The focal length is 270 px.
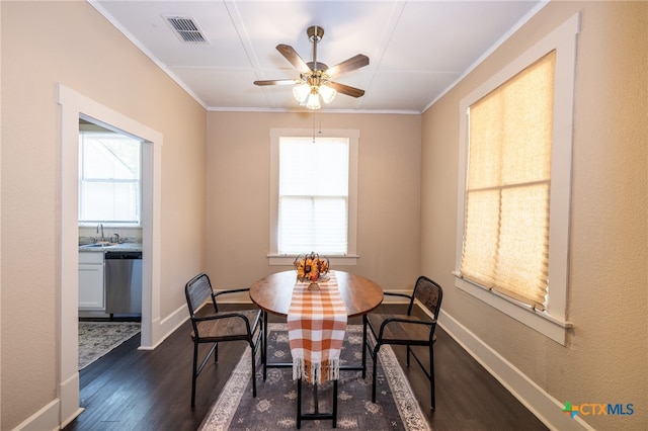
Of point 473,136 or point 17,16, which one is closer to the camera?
point 17,16

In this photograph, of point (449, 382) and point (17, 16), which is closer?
point (17, 16)

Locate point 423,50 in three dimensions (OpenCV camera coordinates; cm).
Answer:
(89, -147, 241)

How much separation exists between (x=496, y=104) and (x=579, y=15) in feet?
2.49

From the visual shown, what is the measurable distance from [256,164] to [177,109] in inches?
46.1

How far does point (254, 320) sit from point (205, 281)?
0.55m

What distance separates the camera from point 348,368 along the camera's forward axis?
2.16 metres

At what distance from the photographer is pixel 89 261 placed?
10.1 ft

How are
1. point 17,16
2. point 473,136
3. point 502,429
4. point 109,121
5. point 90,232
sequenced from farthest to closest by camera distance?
point 90,232, point 473,136, point 109,121, point 502,429, point 17,16

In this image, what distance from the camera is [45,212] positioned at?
1571mm

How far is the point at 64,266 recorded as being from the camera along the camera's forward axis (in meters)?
1.67

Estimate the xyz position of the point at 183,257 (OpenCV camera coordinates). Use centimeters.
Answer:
(-167, 50, 323)

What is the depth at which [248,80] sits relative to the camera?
301 centimetres

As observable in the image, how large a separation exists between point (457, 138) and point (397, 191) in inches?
45.9

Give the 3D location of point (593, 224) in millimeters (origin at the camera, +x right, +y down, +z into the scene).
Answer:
(1481, 47, 1484)

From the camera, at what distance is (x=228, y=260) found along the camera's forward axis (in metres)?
3.89

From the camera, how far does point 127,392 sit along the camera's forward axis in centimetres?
198

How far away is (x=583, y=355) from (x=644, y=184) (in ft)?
3.21

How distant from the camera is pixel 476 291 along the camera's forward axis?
2.50m

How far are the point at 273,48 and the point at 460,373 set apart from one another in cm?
322

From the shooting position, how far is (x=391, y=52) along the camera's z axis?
2434mm

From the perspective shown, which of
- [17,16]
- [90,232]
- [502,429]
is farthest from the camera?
[90,232]

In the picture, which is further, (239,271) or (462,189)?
(239,271)
